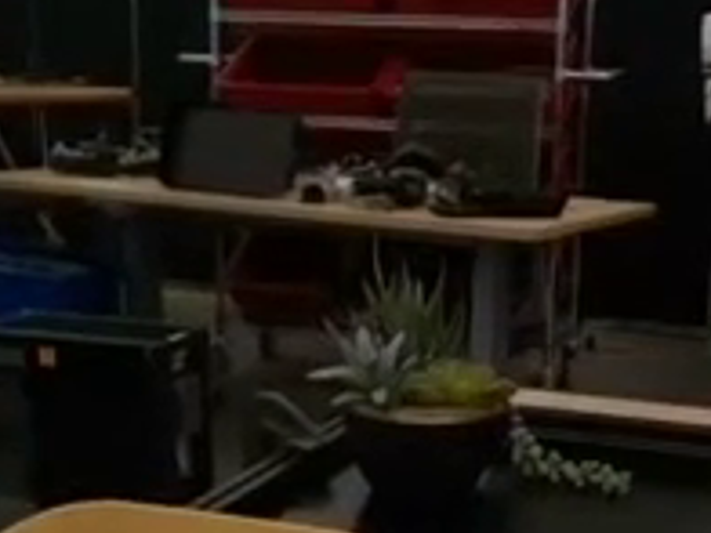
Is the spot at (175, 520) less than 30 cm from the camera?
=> no
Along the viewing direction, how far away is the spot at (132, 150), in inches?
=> 142.7 in
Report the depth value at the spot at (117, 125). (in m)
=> 4.301 m
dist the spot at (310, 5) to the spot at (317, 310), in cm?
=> 99.7 cm
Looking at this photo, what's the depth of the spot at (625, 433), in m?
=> 0.792 m
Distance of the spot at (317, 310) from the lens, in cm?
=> 364.2 cm
